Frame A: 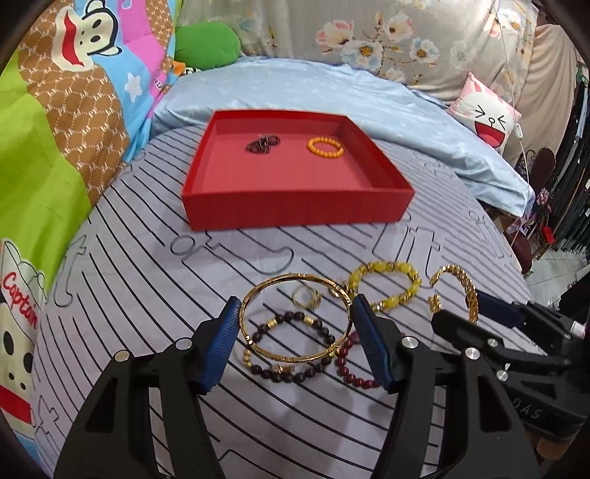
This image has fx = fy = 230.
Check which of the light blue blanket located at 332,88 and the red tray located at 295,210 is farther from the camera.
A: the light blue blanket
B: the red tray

A

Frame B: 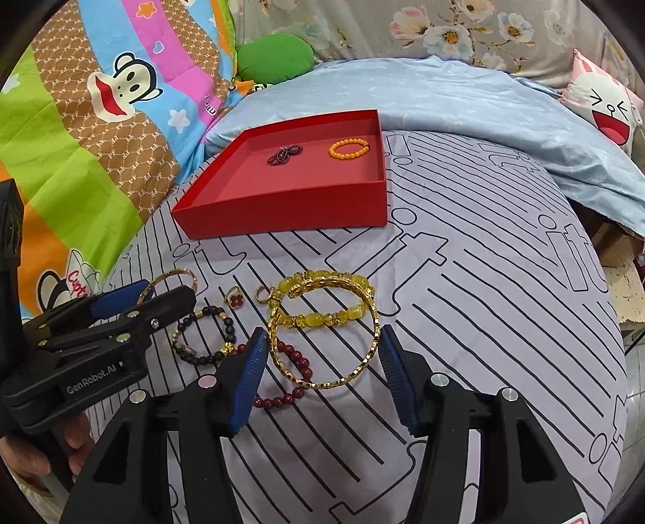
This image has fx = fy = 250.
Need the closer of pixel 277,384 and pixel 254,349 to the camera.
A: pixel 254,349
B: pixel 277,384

A

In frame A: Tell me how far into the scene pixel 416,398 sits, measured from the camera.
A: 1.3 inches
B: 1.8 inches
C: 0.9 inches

B

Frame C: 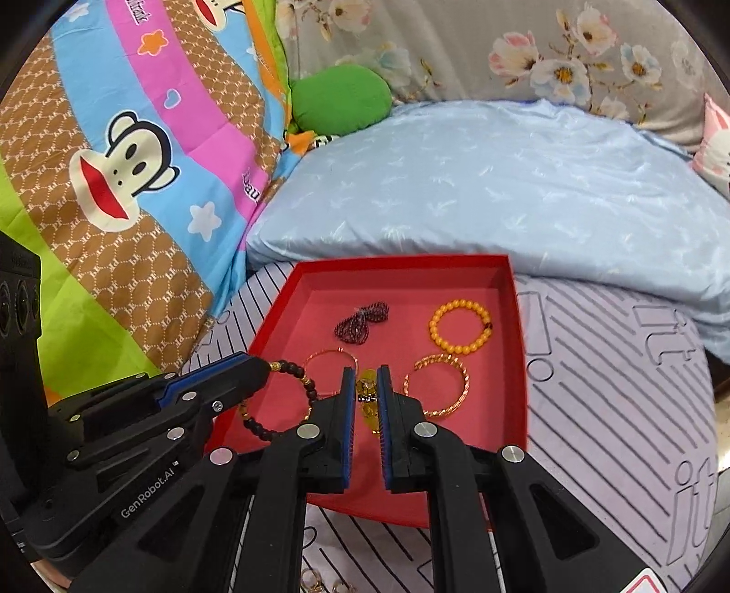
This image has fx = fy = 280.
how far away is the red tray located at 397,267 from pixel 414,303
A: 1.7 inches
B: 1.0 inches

A

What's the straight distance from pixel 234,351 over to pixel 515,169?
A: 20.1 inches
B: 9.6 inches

A

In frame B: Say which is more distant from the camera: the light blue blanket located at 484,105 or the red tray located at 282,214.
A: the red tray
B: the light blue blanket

B

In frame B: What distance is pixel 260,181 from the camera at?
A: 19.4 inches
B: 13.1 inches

B

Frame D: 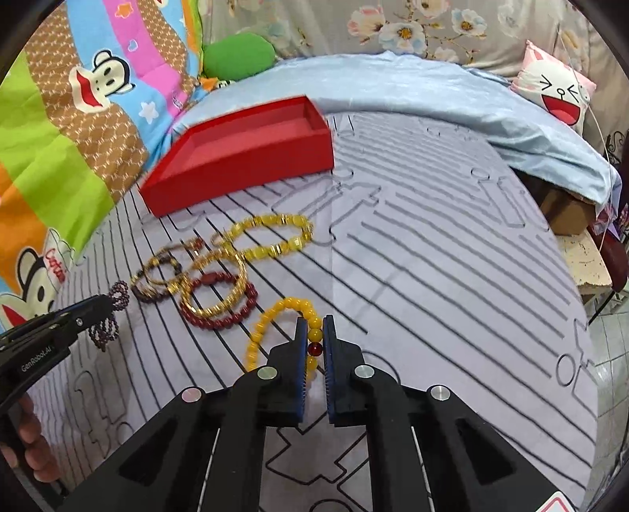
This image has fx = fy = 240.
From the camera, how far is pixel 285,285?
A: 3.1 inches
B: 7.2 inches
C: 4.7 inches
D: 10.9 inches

B

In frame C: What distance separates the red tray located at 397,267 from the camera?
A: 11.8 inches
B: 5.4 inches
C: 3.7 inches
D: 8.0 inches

A

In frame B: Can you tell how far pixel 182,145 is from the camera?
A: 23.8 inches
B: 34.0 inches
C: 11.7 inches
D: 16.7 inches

D

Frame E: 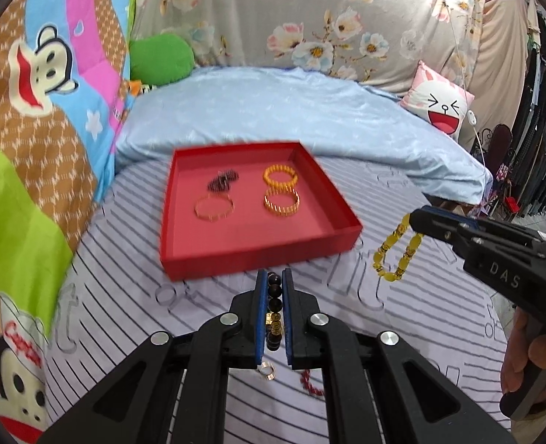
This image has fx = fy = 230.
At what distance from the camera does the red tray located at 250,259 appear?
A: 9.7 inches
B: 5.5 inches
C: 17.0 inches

A

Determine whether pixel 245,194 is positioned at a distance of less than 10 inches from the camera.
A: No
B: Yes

A

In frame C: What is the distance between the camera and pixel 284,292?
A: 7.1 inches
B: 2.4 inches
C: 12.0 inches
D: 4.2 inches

C

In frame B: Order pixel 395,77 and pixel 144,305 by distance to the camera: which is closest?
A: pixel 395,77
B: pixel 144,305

B

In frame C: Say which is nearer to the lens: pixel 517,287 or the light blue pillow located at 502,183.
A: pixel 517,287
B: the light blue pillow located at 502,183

A

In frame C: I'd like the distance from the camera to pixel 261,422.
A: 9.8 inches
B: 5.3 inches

A

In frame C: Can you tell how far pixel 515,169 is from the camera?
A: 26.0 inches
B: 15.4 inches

B

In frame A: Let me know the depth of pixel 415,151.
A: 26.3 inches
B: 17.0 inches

B

